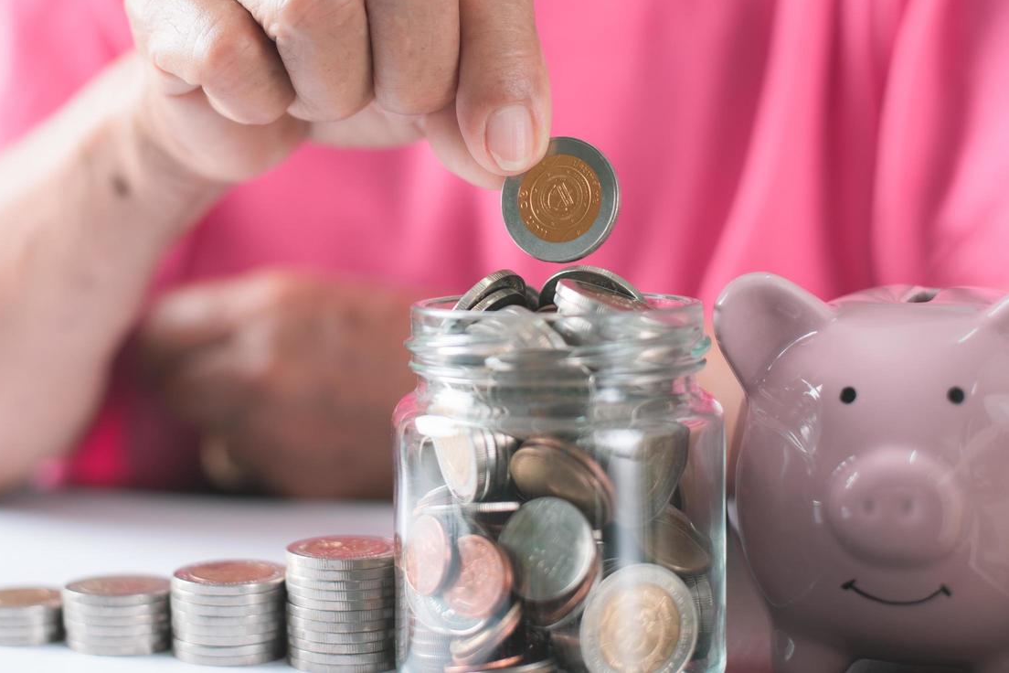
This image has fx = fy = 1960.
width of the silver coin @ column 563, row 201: 0.03 m
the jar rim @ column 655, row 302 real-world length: 0.06 m
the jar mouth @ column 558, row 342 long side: 0.06 m
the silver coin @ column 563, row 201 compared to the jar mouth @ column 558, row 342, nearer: the jar mouth
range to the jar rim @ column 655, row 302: 0.41 m
